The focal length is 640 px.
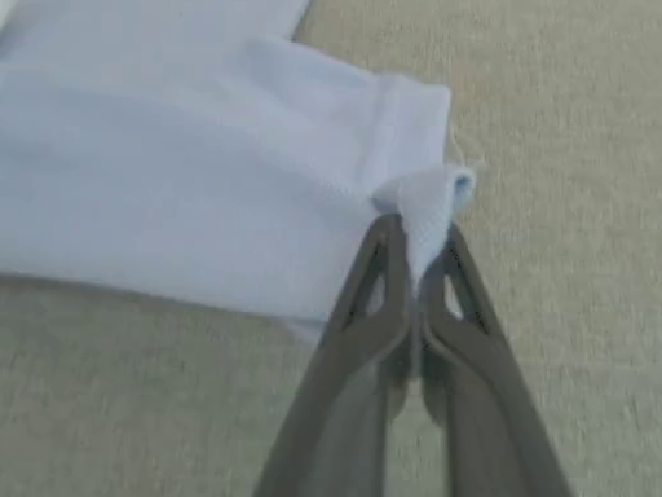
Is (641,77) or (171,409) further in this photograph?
(641,77)

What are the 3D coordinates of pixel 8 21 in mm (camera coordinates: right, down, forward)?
(-123, -87, 245)

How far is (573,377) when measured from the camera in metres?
0.18

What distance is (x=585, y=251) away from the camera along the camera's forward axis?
0.647ft

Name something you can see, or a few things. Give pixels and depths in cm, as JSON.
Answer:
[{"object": "garment", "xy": [16, 166], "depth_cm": 18.8}]

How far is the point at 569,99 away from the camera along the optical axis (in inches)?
8.75

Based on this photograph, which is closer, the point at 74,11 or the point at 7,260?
the point at 7,260

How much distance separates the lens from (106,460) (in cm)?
18.6

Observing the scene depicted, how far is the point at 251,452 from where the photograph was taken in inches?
7.21

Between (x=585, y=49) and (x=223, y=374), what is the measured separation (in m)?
0.18

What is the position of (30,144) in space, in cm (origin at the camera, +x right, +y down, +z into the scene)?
(-8.5, -3.0, 18.7)

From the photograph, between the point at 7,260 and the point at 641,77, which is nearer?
the point at 7,260

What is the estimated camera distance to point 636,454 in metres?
0.17

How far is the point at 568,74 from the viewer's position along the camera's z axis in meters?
0.23

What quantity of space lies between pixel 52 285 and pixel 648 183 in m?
0.20

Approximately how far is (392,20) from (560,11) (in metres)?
0.07

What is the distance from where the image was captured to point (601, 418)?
0.583 feet

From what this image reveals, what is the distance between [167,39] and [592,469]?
0.20 metres
